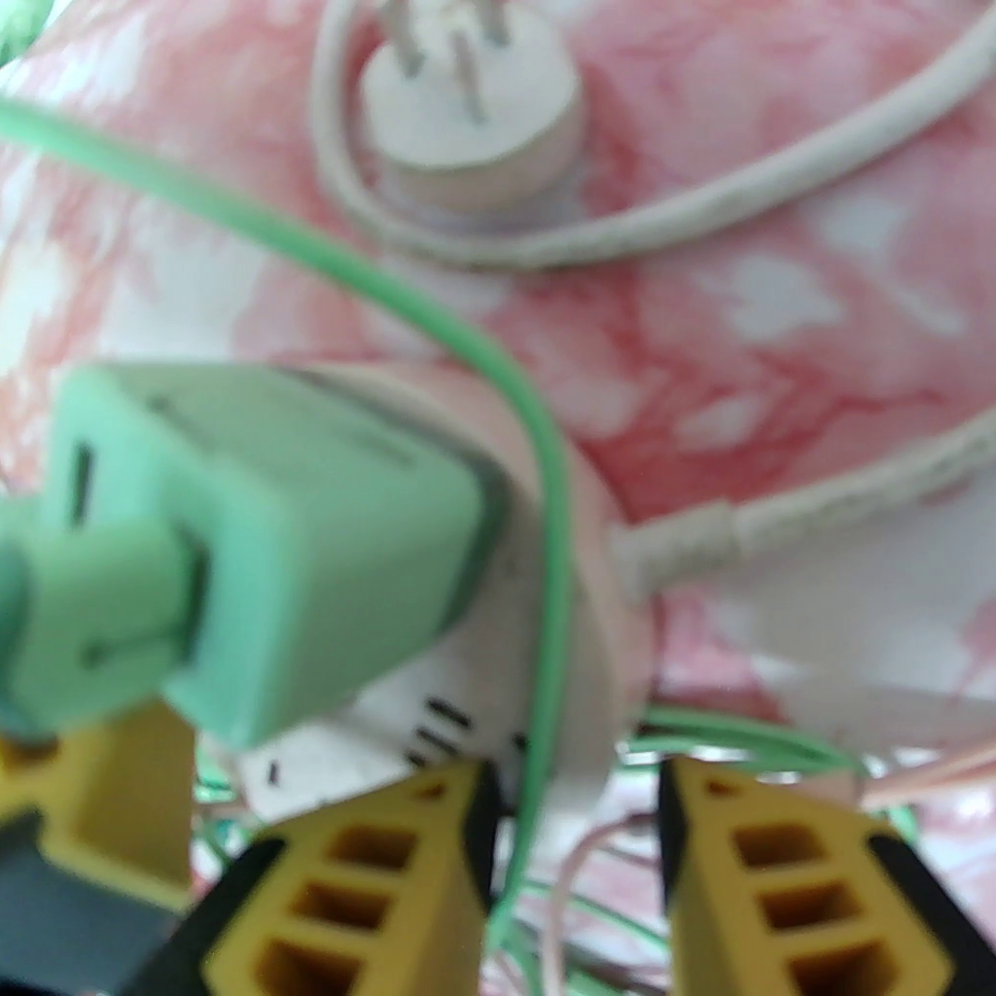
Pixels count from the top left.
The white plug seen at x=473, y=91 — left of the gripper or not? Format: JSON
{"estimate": true}

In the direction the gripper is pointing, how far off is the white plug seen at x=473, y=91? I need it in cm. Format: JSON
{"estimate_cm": 4.0}

